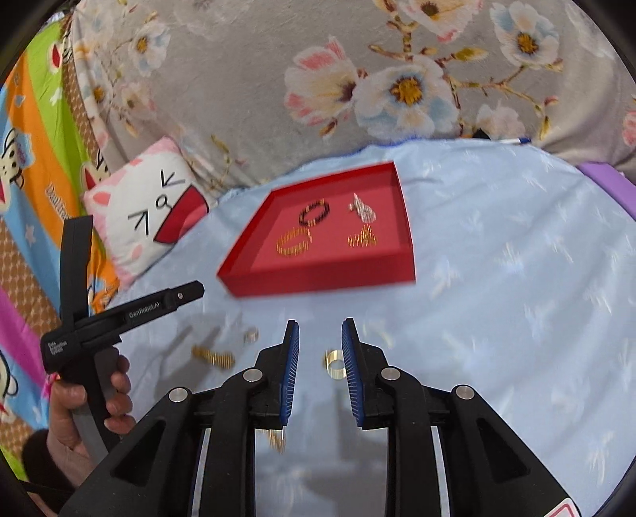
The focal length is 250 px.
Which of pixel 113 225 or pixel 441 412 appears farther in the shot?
pixel 113 225

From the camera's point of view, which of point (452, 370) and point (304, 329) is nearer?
point (452, 370)

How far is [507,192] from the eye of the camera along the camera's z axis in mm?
287

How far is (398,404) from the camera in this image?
0.201 ft

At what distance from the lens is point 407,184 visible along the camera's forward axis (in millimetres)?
401

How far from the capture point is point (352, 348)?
0.094 meters

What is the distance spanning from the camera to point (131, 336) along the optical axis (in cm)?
34.8

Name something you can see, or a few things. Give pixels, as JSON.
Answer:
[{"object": "gold ring", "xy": [334, 364]}]

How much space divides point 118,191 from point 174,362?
0.530 metres

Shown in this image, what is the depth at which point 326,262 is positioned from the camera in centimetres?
24.9

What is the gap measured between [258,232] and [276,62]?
1.199 ft

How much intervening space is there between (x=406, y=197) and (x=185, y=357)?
40.6 cm

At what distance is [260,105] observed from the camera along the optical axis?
18.25 inches

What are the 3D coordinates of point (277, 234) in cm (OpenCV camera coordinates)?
(-7.5, -5.8, 42.6)

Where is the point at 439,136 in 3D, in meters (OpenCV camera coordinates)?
(0.268, -0.294, 0.450)

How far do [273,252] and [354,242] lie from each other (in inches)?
5.19

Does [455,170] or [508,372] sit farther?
[455,170]

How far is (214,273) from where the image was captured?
1.335ft
